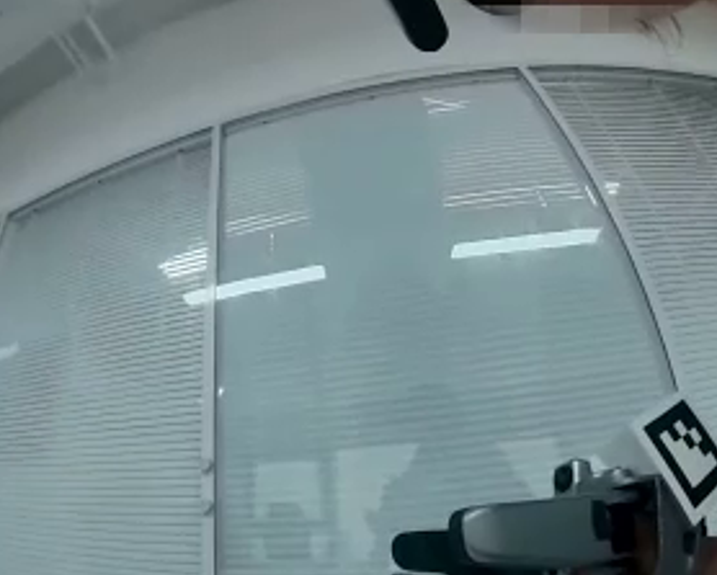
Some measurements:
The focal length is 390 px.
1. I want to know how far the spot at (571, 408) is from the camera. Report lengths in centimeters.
79.8
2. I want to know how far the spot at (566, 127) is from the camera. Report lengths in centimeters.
120.7
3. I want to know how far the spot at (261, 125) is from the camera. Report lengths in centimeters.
136.4
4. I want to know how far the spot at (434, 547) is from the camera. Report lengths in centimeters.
20.1
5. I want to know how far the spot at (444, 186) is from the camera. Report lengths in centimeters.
112.9
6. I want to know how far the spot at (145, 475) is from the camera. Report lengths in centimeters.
75.4
